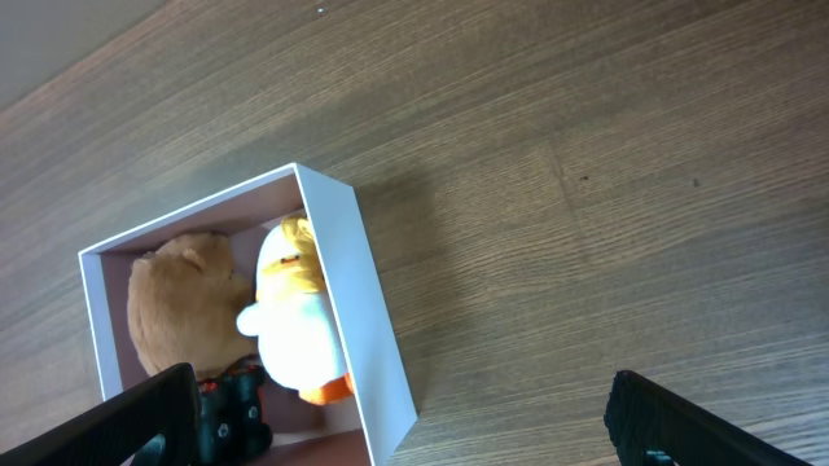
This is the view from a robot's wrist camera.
Input: is the brown plush on the gripper's right side
a. No
b. Yes
Output: a. No
Input: Would the gripper still be short of the brown plush after advancing 22cm in the direction it points?
a. Yes
b. No
Output: b. No
